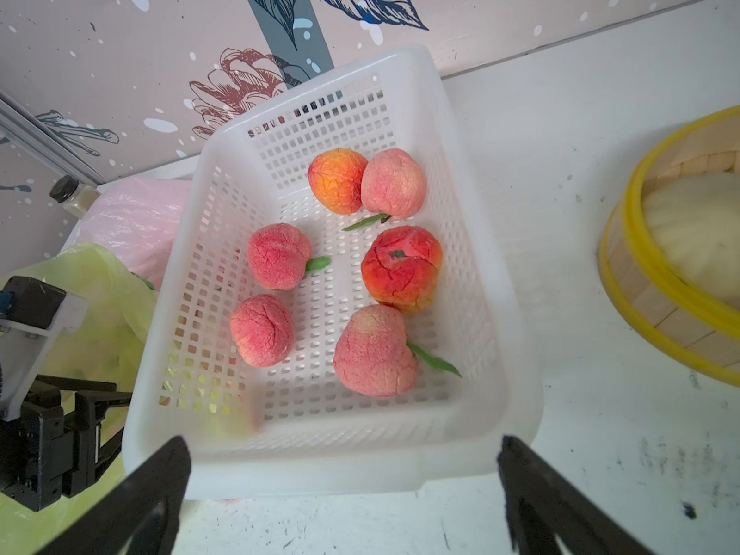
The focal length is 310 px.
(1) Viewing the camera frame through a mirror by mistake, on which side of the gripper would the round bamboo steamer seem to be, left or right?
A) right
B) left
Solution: B
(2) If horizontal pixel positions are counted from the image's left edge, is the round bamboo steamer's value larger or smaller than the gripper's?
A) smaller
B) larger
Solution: B
